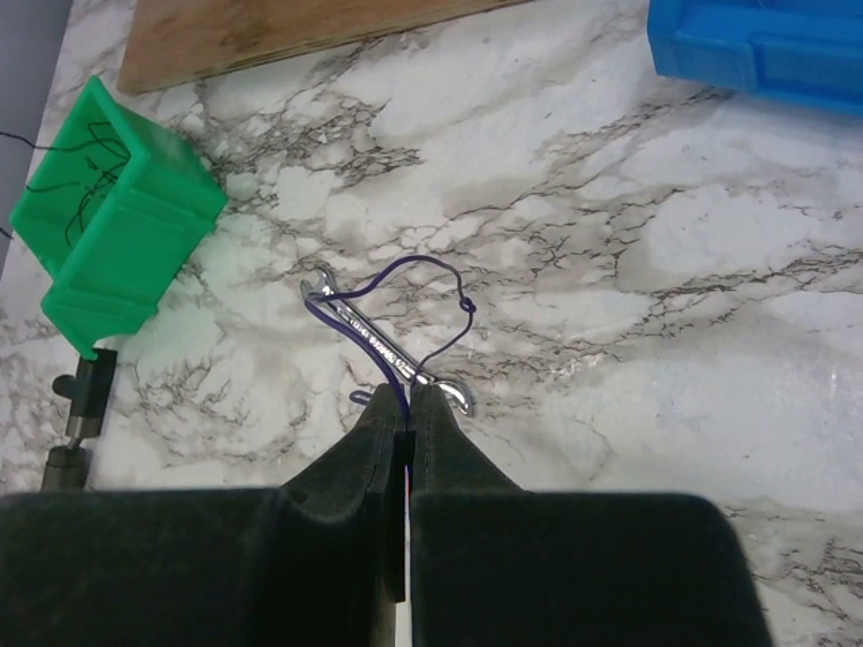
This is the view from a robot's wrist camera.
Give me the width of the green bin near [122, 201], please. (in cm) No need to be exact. About 13 centimeters
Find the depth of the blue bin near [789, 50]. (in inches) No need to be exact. About 7 inches
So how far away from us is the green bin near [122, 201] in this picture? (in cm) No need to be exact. About 35 centimeters
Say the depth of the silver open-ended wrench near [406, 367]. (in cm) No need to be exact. About 30 centimeters
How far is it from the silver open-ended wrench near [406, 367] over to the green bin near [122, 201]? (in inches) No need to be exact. About 9 inches
